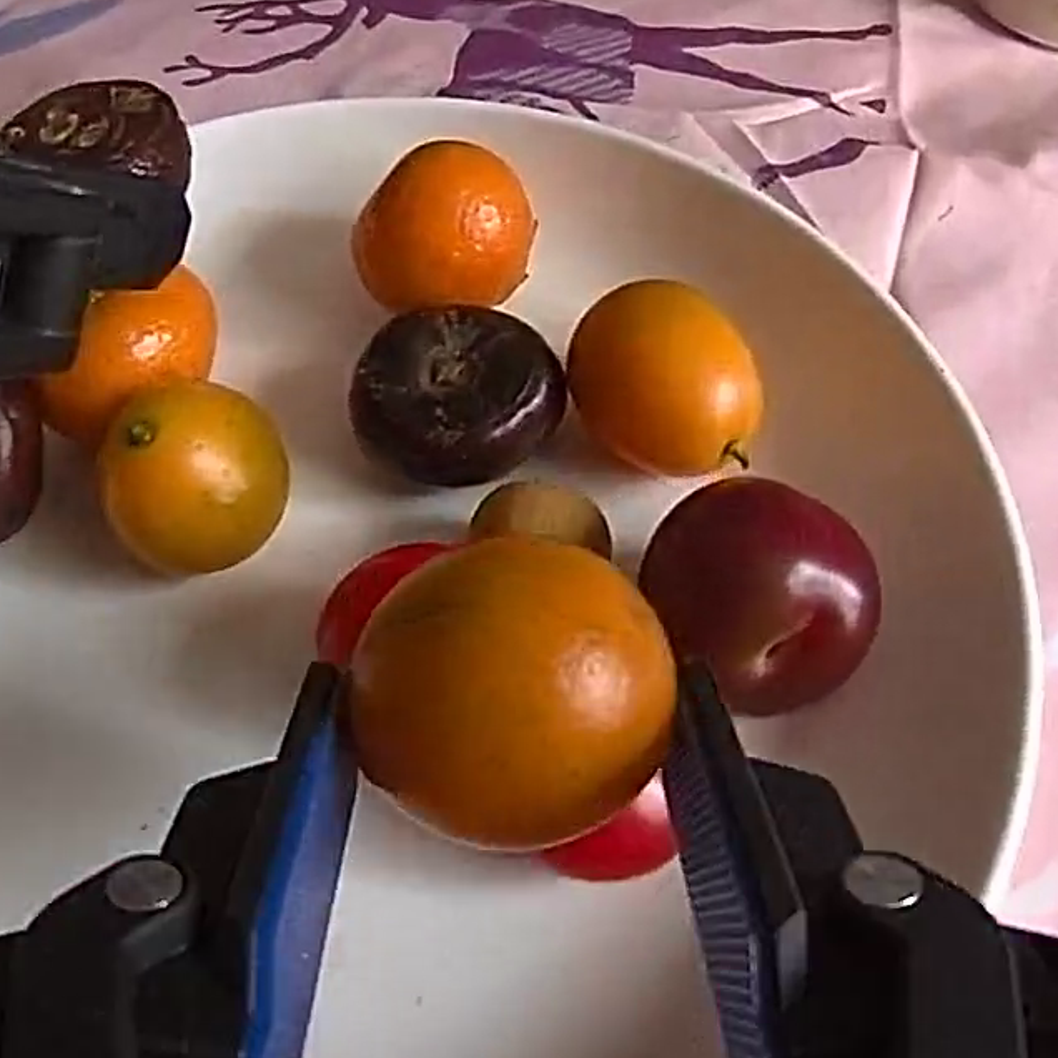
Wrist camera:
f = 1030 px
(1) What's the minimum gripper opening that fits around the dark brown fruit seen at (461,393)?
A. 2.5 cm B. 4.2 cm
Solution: B.
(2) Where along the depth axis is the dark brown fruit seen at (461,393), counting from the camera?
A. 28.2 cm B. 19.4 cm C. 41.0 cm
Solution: B.
